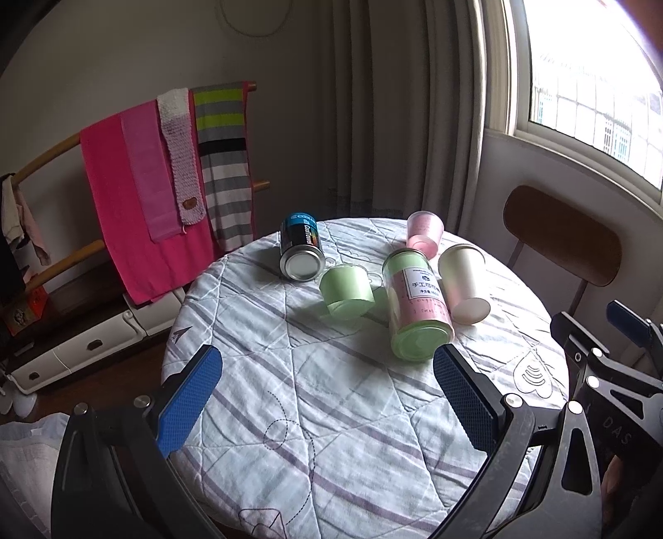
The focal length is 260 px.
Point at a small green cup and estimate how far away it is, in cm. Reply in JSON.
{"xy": [346, 290], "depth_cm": 28.1}
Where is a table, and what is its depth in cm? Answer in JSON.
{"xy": [332, 435], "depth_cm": 19.1}
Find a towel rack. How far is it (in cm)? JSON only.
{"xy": [258, 185], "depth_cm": 103.2}
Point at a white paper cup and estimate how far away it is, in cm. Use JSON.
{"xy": [463, 286], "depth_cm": 27.5}
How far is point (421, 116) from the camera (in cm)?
74.6
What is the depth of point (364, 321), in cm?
30.3
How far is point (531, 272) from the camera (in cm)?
66.6
